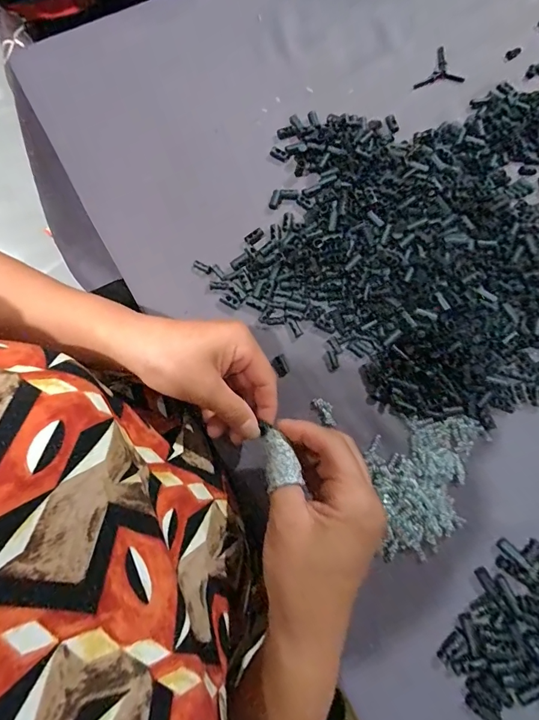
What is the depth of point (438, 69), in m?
0.430
